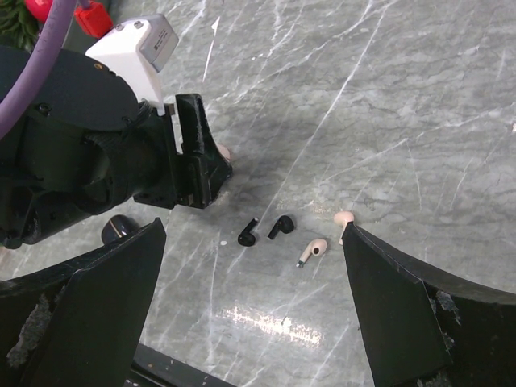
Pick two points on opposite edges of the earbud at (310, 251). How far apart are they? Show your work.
Actual size: about 3.2 cm
Edges: (299, 259), (326, 241)
Size in pixels = sqrt((326 - 299)^2 + (259 - 241)^2) = 32 px
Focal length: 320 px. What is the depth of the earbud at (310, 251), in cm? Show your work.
Distance = focal length * actual size / size in pixels = 320 * 3.2 / 32 = 32.0 cm
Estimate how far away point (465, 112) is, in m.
0.28
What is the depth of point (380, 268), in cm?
10.1
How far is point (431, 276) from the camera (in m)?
0.09
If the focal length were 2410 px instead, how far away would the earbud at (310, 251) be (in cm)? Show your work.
Distance = focal length * actual size / size in pixels = 2410 * 3.2 / 32 = 241.0 cm
